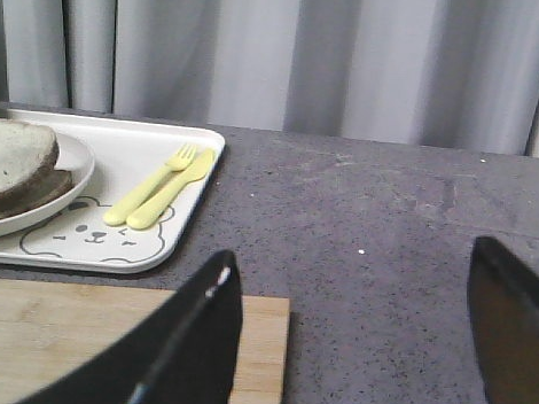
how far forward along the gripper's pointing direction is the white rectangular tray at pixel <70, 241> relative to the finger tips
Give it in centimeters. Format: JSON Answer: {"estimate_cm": 31.6}
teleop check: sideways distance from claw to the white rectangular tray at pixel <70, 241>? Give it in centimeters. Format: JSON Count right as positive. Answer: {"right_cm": -23.9}
